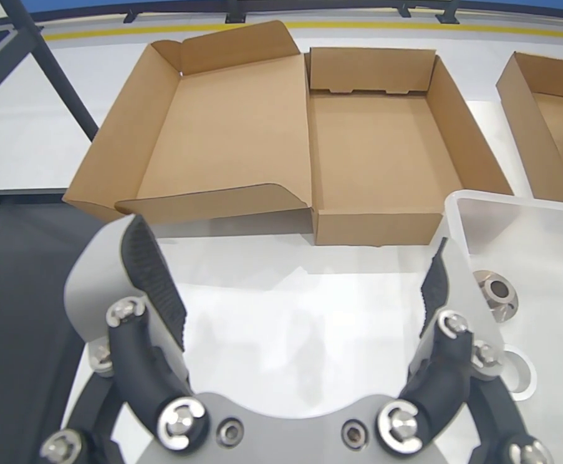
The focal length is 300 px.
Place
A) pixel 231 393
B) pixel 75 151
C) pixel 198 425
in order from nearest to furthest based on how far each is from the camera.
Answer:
pixel 198 425, pixel 231 393, pixel 75 151

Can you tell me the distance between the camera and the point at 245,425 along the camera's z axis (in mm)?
64

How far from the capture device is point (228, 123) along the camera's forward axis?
15.71 inches

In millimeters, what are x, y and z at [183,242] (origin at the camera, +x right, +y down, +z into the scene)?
(-120, 13, 364)

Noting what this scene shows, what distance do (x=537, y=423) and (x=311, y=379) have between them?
0.679 feet

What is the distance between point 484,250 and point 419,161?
15.4cm

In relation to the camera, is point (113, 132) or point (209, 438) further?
point (113, 132)

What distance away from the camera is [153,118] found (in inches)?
16.05

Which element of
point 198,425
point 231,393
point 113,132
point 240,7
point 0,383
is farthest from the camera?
point 240,7

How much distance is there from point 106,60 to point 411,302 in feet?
6.533

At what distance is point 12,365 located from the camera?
45.9 cm

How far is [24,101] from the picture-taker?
133.1cm

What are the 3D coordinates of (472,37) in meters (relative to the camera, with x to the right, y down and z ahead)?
(1.041, -1.064, 1.546)

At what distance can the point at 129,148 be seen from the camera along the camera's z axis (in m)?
0.361

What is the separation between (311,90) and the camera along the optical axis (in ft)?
1.678

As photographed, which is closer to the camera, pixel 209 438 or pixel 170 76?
pixel 209 438

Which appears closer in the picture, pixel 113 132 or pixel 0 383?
pixel 113 132

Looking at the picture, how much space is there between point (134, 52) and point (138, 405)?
2.052 meters

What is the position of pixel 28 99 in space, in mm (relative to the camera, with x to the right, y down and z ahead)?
(-1208, -628, 1333)

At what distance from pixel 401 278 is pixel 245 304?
0.570ft

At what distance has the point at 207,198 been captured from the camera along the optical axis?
0.276 m

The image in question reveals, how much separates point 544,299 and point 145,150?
0.504 meters

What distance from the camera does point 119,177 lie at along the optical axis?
33.9 cm
